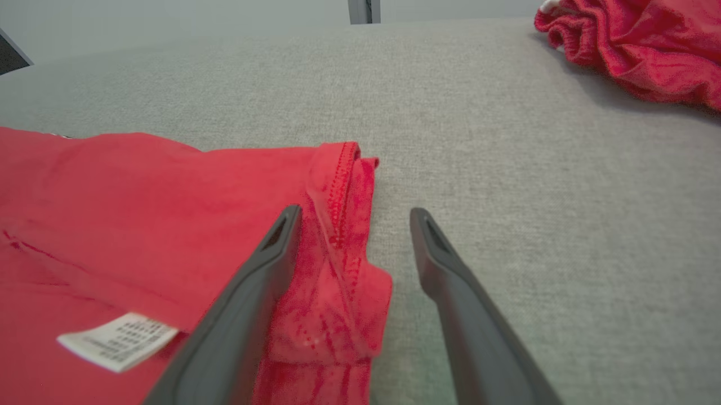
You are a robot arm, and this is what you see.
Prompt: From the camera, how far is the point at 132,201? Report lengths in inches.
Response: 5.3 in

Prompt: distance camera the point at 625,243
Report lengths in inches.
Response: 4.5 in

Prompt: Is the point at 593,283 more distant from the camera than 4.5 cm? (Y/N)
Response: Y

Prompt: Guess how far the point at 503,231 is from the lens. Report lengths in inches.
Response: 4.8 in

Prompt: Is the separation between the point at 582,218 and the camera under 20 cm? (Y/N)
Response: Y

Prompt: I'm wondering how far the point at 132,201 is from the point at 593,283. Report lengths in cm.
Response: 20.9 cm

